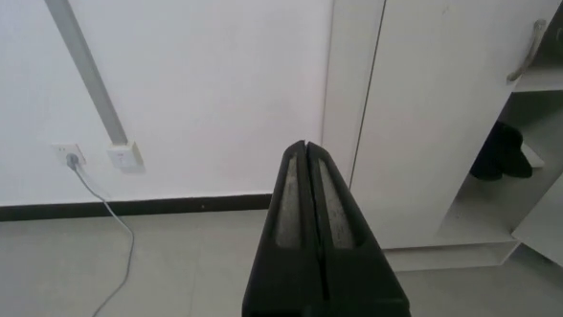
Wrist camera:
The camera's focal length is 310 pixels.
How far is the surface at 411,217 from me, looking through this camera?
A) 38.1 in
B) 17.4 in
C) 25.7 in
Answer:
C
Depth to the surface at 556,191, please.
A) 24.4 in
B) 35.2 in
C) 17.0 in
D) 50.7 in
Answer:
A
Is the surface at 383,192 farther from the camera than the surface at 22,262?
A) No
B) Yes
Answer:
A
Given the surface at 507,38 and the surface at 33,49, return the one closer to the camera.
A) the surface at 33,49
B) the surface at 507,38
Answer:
B
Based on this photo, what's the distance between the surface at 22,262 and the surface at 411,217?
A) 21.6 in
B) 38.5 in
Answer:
B
